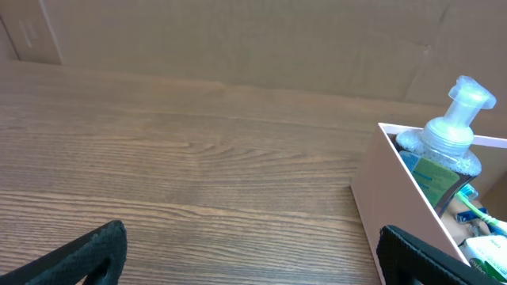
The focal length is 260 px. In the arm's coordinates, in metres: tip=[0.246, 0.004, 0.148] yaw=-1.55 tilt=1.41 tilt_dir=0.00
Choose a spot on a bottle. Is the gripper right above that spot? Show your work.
Bottle: at (442, 165)
Spot straight below the gripper: below the image
Error right in the image ≈ 0.198 m
Error up in the image ≈ 0.140 m
Image right, in the arm's axes = (cos(yaw), sin(yaw)) = (cos(-1.55), sin(-1.55)) = (0.021, -1.000)
Image up, in the arm's axes = (-sin(yaw), cos(yaw)) = (1.000, 0.021)
Move = error right × image right + error up × image up = 0.198 × (0.021, -1.000) + 0.140 × (1.000, 0.021) = (0.144, -0.195) m
New position = tip + move = (0.246, 0.004) + (0.144, -0.195) = (0.390, -0.191) m
Distance to move = √(0.144² + (-0.195)²) = 0.242 m
Lined up (within 0.02 m)? 0.242 ≥ 0.02, so no
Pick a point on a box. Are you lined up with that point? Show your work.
Box: at (393, 204)
Spot straight below the gripper: below the image
Error right in the image ≈ 0.147 m
Error up in the image ≈ 0.111 m
Image right, in the arm's axes = (cos(yaw), sin(yaw)) = (cos(-1.55), sin(-1.55)) = (0.021, -1.000)
Image up, in the arm's axes = (-sin(yaw), cos(yaw)) = (1.000, 0.021)
Move = error right × image right + error up × image up = 0.147 × (0.021, -1.000) + 0.111 × (1.000, 0.021) = (0.114, -0.145) m
New position = tip + move = (0.246, 0.004) + (0.114, -0.145) = (0.360, -0.141) m
Distance to move = √(0.114² + (-0.145)²) = 0.184 m
Lined up (within 0.02 m)? 0.184 ≥ 0.02, so no
